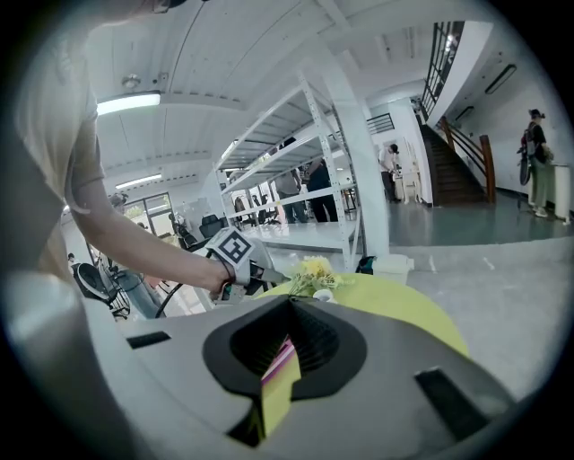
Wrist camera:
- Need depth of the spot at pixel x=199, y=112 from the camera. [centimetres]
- 166.7 cm
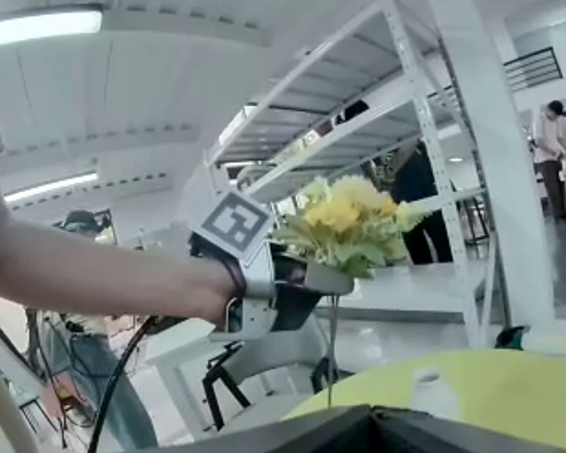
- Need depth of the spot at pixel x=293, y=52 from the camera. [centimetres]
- 231.2 cm
